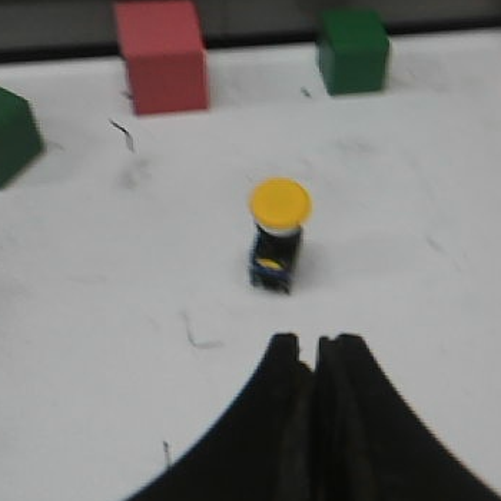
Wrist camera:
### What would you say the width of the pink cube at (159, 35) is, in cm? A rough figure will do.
6

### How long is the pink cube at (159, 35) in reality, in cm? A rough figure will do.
8

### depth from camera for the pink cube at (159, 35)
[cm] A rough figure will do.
52

